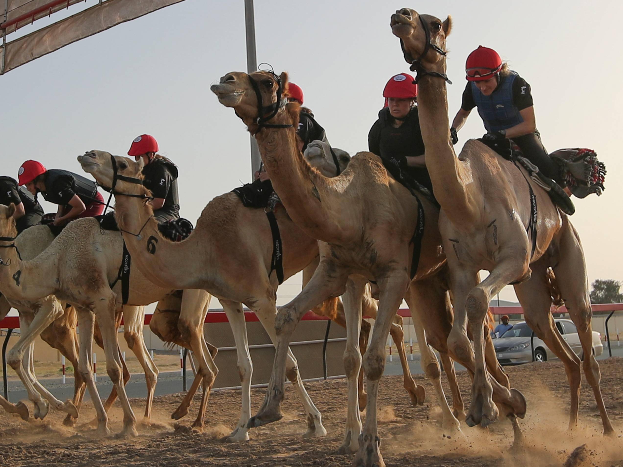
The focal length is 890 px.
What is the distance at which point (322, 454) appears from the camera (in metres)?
7.26

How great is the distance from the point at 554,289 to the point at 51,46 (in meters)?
8.83

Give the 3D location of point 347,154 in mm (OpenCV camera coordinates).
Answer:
(339, -751, 8421)

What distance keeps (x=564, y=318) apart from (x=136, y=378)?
1373cm

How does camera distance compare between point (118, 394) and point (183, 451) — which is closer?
point (183, 451)

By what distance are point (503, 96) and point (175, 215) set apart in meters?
3.88

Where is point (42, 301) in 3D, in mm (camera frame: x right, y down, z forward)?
(-3019, 763, 9843)

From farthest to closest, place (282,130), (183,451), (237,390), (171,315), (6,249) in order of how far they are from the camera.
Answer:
(237,390) > (171,315) > (6,249) > (183,451) > (282,130)

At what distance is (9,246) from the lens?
365 inches

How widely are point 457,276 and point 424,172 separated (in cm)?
127

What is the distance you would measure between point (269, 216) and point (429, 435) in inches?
99.9

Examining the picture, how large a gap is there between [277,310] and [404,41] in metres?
2.60

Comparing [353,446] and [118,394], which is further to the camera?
[118,394]

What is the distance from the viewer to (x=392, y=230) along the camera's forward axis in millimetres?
6676

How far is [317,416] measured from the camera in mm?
8646

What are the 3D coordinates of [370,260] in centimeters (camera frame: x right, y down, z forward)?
(43, 20, 658)

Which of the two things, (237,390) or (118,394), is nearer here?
(118,394)

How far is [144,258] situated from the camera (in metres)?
7.95

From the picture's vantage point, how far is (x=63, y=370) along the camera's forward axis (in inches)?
904

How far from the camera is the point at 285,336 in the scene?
6479mm

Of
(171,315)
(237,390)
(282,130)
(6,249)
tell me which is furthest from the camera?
(237,390)

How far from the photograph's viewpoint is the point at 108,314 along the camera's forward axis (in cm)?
919

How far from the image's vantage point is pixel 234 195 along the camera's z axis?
8746 mm
